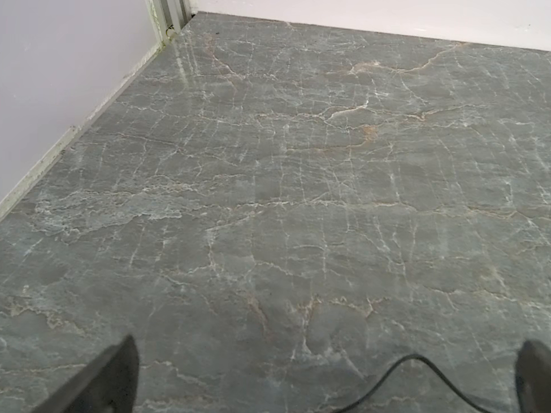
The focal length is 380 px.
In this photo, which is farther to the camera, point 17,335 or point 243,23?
point 243,23

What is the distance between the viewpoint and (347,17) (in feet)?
1.281

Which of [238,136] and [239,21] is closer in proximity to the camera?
[238,136]

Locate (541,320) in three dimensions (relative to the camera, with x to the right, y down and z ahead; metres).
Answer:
(0.139, 0.055, 0.195)

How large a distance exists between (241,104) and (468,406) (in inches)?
9.77

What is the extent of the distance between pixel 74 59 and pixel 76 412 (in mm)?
348

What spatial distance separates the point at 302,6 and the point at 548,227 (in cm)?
31.5

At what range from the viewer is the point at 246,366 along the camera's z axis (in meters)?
0.199

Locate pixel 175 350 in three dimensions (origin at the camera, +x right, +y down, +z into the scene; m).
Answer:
(-0.048, 0.065, 0.207)

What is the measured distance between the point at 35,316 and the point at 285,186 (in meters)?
0.153

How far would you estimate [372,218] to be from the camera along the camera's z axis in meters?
0.241

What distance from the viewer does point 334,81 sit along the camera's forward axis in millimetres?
332

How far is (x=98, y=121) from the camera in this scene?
1.050ft

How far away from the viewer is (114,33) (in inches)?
15.35

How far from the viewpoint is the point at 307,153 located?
0.280 meters

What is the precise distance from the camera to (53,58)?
1.094 ft

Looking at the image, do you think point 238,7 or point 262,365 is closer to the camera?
point 262,365

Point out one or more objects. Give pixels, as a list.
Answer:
- thin black cord [412,356]
